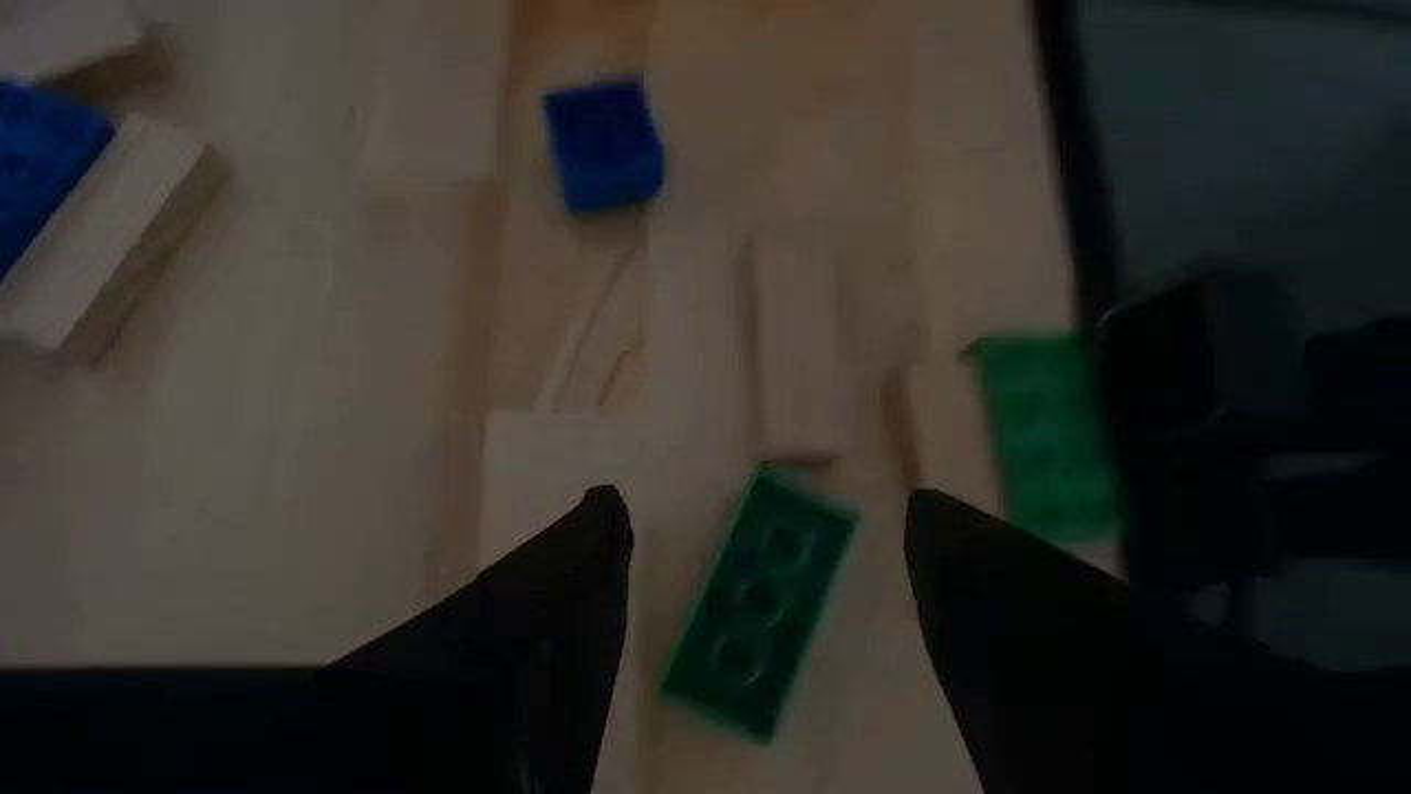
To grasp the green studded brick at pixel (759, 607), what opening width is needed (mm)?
30 millimeters or so.

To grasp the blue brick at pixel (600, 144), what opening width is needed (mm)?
32 millimeters or so.

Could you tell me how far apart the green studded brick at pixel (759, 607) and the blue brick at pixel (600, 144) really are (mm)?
Straight line: 143 millimeters.

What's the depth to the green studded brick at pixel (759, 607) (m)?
It's roughly 0.185 meters from the lens.

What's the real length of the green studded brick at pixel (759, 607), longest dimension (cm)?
I'd guess 6.3 centimeters.

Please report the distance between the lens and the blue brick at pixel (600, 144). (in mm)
Estimated at 216 millimeters.

